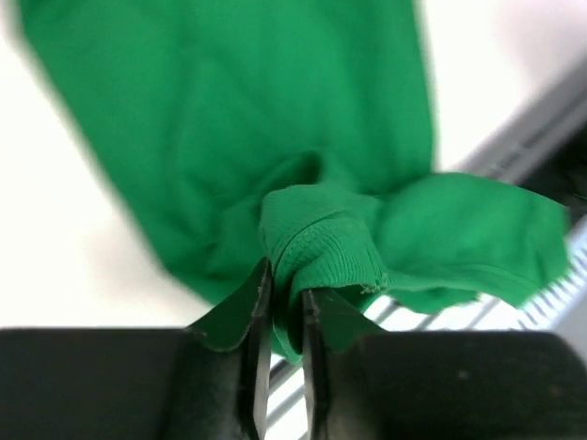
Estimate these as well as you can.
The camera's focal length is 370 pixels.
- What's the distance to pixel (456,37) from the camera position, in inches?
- 13 in
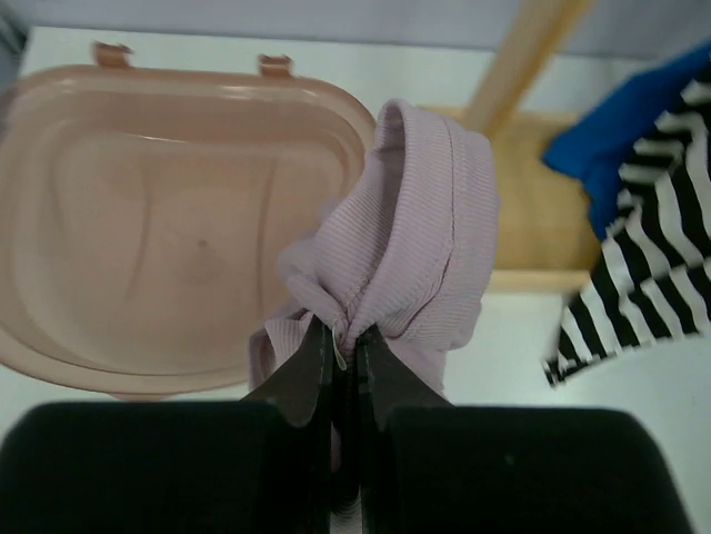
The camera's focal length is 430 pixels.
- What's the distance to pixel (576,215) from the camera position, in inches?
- 23 in
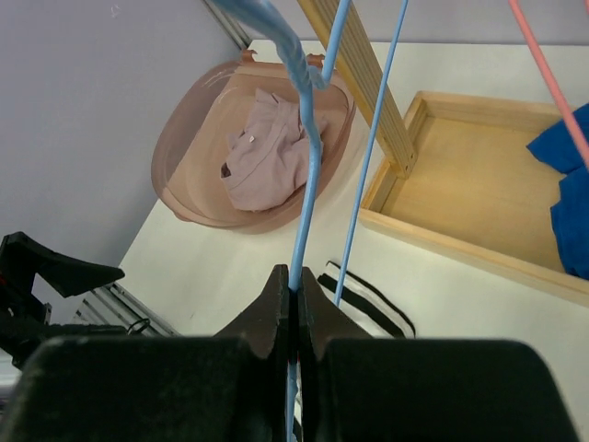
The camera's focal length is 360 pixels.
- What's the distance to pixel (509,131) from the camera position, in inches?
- 21 in
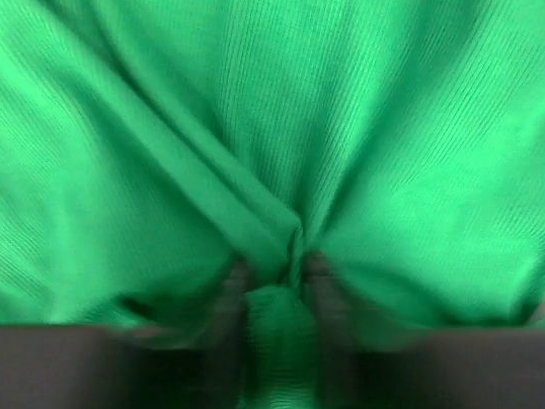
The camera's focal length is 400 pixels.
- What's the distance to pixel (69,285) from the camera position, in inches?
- 5 in
